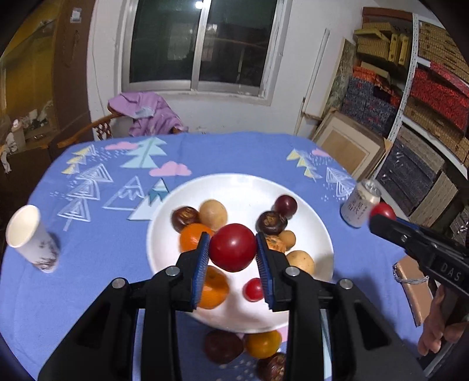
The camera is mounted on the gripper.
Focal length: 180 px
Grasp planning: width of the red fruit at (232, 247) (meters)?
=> 0.029 meters or so.
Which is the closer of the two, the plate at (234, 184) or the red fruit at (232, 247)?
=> Closer: the red fruit
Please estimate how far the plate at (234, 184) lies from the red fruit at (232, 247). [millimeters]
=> I'd say 218 millimeters.
